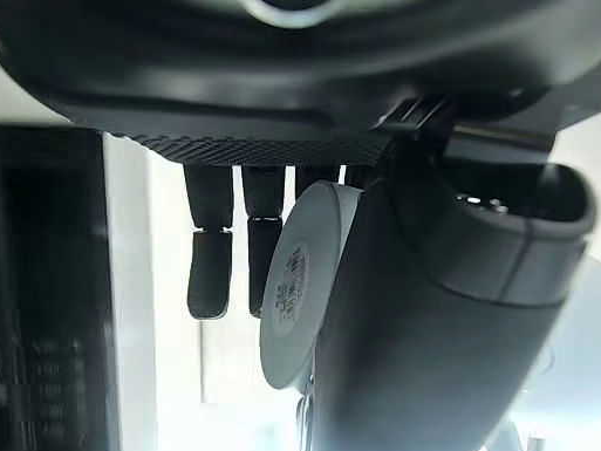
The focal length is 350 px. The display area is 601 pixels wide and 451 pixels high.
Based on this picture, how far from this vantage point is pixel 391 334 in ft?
0.212

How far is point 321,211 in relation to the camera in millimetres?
103

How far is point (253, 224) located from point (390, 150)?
110mm

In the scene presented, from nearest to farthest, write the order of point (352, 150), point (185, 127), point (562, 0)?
point (562, 0) < point (185, 127) < point (352, 150)

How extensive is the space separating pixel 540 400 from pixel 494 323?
0.208ft

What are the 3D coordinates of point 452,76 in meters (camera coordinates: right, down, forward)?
(0.022, -0.021, 0.051)

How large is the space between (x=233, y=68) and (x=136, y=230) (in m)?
0.349

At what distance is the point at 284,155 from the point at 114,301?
338 millimetres

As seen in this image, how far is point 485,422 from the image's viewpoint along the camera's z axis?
2.74 inches

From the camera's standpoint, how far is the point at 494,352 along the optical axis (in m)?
0.063

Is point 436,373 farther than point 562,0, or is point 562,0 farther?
point 436,373

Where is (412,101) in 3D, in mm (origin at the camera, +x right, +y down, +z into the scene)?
(18, -19, 56)

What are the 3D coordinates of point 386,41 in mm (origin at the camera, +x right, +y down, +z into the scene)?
(11, -24, 47)

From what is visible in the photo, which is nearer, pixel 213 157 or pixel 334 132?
pixel 334 132

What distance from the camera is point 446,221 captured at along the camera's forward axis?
0.055 m

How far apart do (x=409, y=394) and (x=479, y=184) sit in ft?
0.133

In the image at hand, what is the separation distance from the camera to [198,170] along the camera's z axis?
143mm

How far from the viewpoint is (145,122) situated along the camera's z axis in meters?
0.062

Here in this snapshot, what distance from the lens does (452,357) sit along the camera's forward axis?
6.4cm

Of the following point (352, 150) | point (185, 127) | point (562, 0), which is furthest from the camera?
point (352, 150)

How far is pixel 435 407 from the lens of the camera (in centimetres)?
6.8

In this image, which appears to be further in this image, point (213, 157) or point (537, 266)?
point (213, 157)
